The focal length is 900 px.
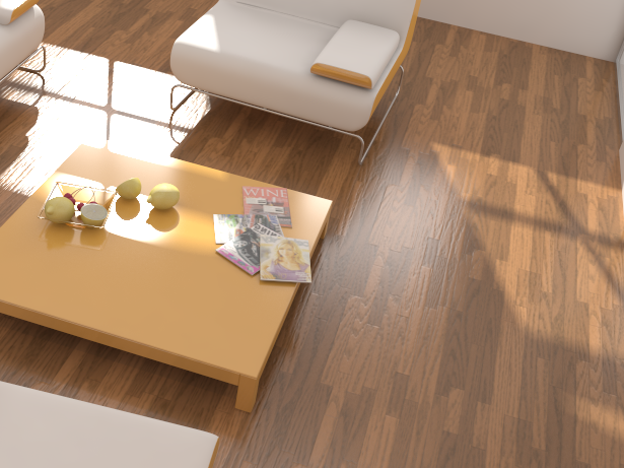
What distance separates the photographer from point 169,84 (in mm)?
4267

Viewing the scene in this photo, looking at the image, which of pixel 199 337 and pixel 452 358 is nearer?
pixel 199 337

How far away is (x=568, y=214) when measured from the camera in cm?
388

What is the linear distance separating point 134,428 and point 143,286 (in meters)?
0.79

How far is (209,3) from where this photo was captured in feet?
16.8

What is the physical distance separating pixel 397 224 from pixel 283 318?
0.92 meters

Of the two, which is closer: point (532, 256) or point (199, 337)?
point (199, 337)

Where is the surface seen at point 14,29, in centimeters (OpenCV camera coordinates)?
(-127, -87, 377)

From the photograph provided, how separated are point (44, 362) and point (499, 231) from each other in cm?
190

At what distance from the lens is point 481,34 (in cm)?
536

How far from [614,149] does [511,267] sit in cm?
127

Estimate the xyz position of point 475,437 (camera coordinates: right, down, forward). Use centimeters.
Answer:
(49, 61, 276)

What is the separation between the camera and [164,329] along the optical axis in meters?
2.69

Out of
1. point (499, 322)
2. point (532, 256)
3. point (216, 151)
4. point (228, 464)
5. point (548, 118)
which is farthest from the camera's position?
point (548, 118)

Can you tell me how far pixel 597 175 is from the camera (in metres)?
4.19

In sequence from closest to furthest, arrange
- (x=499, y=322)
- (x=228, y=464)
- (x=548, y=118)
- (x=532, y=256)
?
(x=228, y=464) → (x=499, y=322) → (x=532, y=256) → (x=548, y=118)

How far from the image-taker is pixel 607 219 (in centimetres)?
389

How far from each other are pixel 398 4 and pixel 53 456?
2.78 m

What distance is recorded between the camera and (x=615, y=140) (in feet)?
14.8

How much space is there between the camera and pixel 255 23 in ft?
13.5

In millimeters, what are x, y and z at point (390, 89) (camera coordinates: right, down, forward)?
(395, -731, 4581)

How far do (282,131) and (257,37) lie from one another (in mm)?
434

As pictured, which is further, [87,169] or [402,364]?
[87,169]
